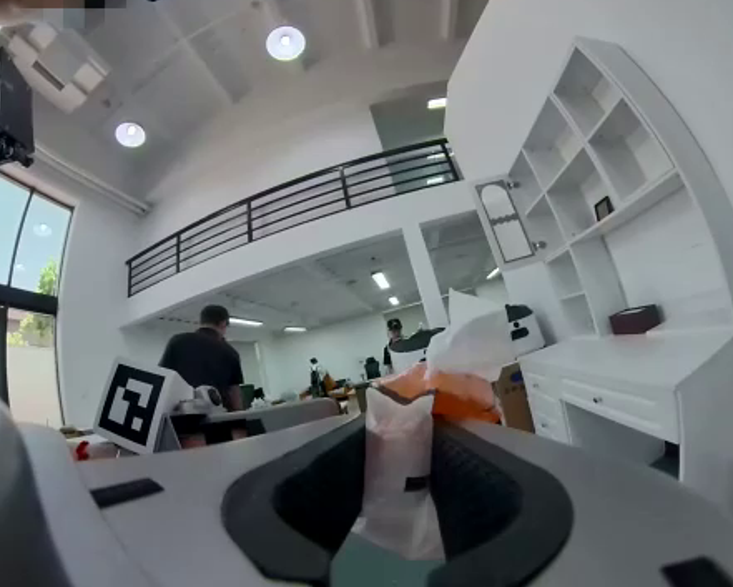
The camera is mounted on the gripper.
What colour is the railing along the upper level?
Black
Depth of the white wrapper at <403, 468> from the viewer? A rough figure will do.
The white wrapper at <403, 468> sits about 0.1 m away.
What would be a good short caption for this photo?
Gripper holding a plastic package indoors
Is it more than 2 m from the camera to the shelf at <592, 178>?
no
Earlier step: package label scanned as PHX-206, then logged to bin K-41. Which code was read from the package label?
The package label was scanned as PHX-206.
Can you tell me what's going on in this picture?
A gripper holds a pale, translucent plastic package in a bright, high-ceilinged room with white shelving, a balcony and people in the background.
